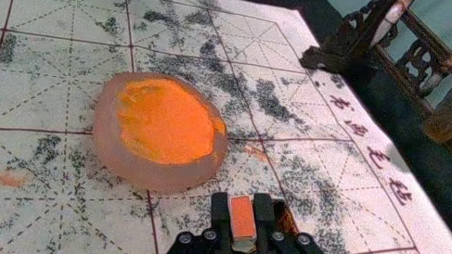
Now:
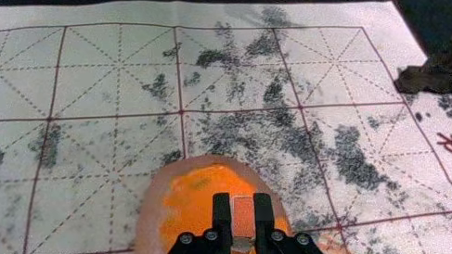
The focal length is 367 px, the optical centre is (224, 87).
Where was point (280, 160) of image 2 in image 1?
[214, 92]
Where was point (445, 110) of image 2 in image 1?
[335, 83]
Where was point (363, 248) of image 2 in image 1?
[278, 155]
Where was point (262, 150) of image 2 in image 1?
[199, 84]
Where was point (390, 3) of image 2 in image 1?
[296, 12]
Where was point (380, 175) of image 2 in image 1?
[290, 113]
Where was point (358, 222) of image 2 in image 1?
[275, 138]
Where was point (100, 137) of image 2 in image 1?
[56, 51]
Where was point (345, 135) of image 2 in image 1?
[264, 85]
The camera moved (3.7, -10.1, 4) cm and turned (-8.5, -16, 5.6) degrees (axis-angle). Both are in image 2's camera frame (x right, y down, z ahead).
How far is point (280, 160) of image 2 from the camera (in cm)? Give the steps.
In image 1: (214, 92)
Lens distortion: small
With the camera's turn undone = (214, 92) rotated by (8.5, 16, -5.6) degrees = (317, 32)
Parallax in y = 32 - 160 = -128 px
Pixels from centre = 32 - 87 = -55 px
Depth = (focal length · move down - pixels from centre · move ahead) / parallax = (367 · (-10.1) - (-55) · 4) / (-128) = (-3706.7 - (-220)) / (-128) = -3486.7 / (-128) = 27.2 cm
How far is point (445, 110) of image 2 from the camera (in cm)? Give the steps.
In image 1: (335, 83)
Lens distortion: small
With the camera's turn undone = (335, 83) rotated by (8.5, 16, -5.6) degrees = (460, 5)
Parallax in y = 5 - 110 = -105 px
Pixels from centre = 5 - 87 = -82 px
Depth = (focal length · move down - pixels from centre · move ahead) / parallax = (367 · (-10.1) - (-82) · 4) / (-105) = (-3706.7 - (-328)) / (-105) = -3378.7 / (-105) = 32.2 cm
